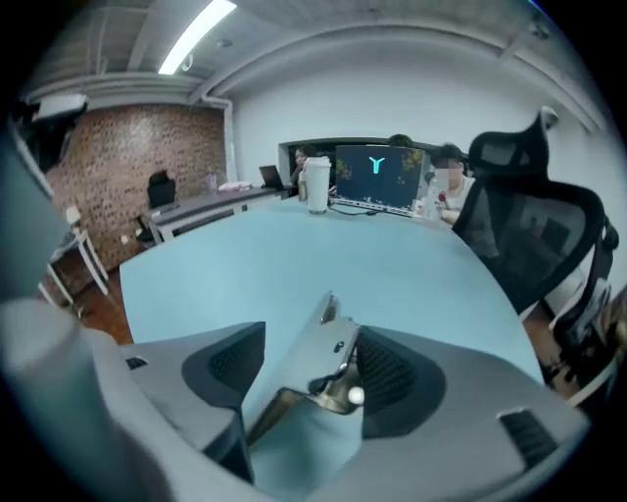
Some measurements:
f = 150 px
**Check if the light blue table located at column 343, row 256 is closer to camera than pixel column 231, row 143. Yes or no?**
Yes

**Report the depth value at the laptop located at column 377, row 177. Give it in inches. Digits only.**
22.5

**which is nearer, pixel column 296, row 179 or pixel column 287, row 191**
pixel column 287, row 191

